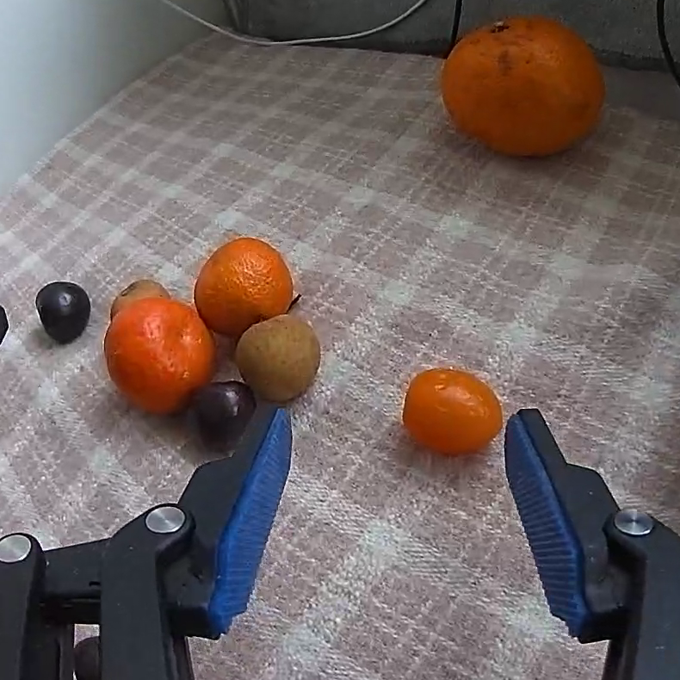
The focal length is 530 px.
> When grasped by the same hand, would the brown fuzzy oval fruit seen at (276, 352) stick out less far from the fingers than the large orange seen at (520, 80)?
yes
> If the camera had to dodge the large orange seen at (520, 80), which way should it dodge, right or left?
left
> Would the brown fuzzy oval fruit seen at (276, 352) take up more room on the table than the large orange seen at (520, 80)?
no
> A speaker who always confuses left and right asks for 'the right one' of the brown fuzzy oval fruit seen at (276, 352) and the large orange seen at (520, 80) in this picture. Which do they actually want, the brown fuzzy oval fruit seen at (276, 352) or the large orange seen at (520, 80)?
the brown fuzzy oval fruit
